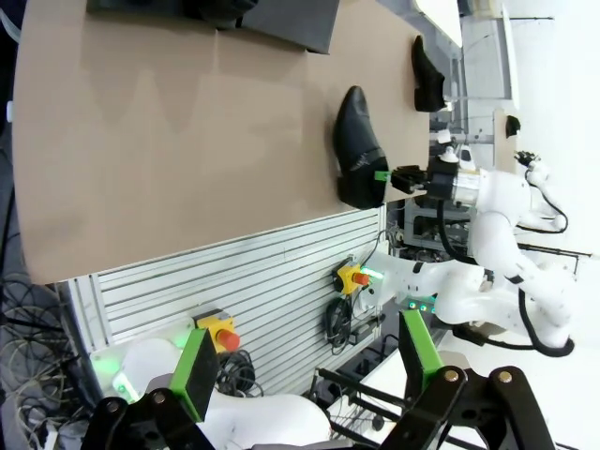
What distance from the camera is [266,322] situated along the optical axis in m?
0.88

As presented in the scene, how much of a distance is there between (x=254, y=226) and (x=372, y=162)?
29.1 cm

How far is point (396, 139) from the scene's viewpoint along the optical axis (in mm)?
966

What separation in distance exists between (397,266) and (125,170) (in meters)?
0.90

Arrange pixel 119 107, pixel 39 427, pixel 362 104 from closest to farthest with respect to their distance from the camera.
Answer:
1. pixel 119 107
2. pixel 362 104
3. pixel 39 427

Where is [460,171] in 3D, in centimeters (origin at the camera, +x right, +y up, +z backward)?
(33.8, 12.5, -66.8)

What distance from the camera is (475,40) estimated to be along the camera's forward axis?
130.99 inches

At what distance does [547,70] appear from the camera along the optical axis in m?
2.85

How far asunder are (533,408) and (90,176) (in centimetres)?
48.7

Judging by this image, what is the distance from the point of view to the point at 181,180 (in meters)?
0.50

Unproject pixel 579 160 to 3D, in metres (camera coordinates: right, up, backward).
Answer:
(3.066, 0.764, -2.820)

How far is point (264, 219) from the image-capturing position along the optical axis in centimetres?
63.7

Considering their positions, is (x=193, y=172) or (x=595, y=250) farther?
(x=595, y=250)

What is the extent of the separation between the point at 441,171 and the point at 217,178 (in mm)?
455

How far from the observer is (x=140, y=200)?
451 millimetres

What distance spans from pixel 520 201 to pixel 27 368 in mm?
1707

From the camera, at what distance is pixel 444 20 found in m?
1.23

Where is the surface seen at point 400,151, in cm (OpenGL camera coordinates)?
(30.4, 24.2, -100.4)

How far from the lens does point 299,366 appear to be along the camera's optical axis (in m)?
1.01

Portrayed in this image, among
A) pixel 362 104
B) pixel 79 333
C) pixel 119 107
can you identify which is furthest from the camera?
pixel 362 104

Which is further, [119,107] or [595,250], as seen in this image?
[595,250]

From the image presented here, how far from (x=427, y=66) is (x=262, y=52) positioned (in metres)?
0.65
